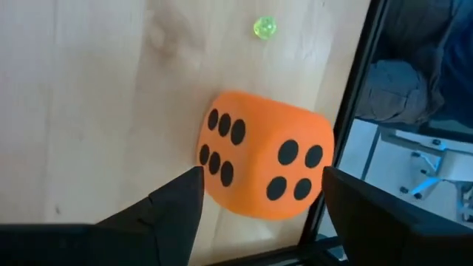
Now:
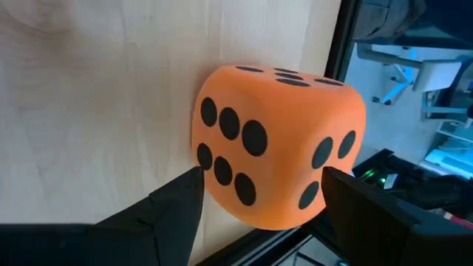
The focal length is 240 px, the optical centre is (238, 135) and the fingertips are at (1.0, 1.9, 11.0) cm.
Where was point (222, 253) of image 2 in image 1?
[229, 262]
